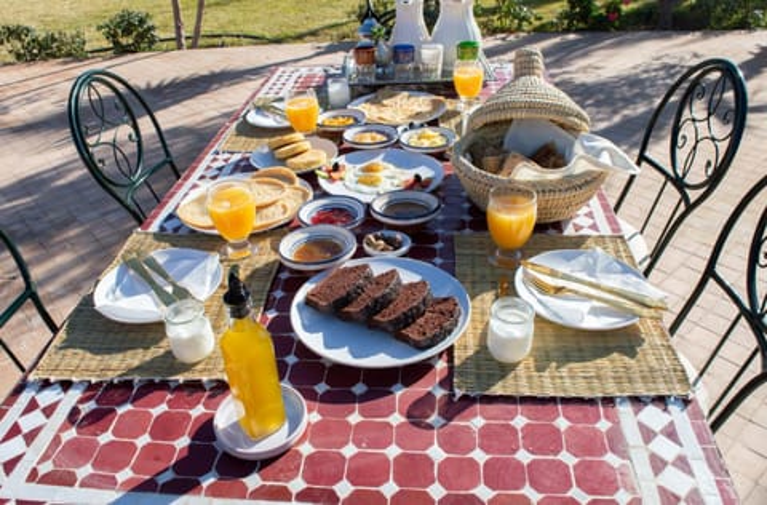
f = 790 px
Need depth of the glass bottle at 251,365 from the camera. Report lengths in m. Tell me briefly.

1.006 m.

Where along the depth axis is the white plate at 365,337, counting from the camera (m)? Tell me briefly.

Somewhere near 1.169 m.

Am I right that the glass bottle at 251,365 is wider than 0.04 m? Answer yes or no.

yes

